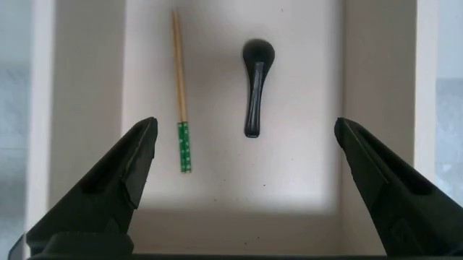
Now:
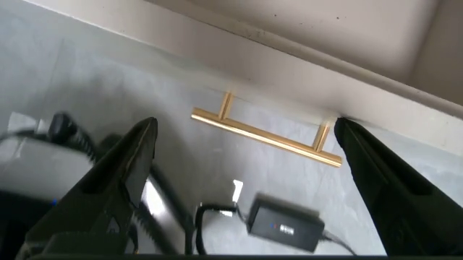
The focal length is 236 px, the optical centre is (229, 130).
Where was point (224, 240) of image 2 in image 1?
out of view
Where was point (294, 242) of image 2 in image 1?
out of view
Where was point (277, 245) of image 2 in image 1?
out of view
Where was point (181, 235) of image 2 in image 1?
out of view
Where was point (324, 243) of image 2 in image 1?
out of view
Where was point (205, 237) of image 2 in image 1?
out of view
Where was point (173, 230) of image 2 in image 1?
out of view
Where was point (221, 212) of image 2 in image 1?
out of view
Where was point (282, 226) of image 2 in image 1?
out of view
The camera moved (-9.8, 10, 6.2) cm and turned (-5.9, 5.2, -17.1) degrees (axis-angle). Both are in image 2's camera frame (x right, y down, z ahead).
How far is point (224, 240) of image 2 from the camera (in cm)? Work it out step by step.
In image 1: out of view, so can't triangulate
Estimated depth: about 67.2 cm
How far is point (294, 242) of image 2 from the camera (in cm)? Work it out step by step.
In image 1: out of view, so can't triangulate
Estimated depth: about 64.8 cm
